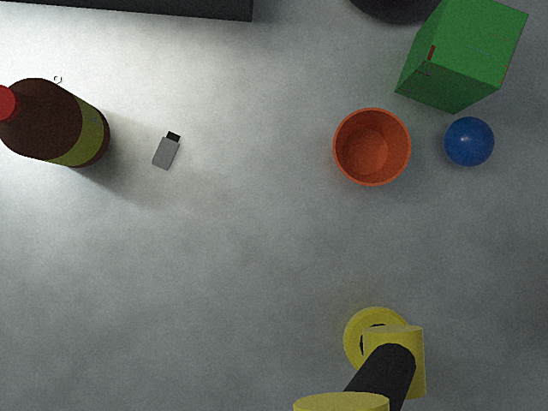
Depth ordering question: the box at (461, 54) in front of the surface at (60, 168) relative to the camera? (Y/N)
Answer:
Y
Calculate the distance from the ball at (468, 141) to the surface at (5, 137). [m] Digits only.
Answer:
0.482
camera to the plug at (166, 151) distance pls
[m] Digits only.
Answer:
1.030
does the camera sit more than 0.4 m from the cup at (372, 146)
(Y/N)
Answer:
Y
How far does the camera sit from the ball at (468, 141) (m)? Digits only.
Answer:
0.982
If I'm looking through this camera, how far away is the surface at (5, 137) (m)? Digits only.
Answer:
0.833
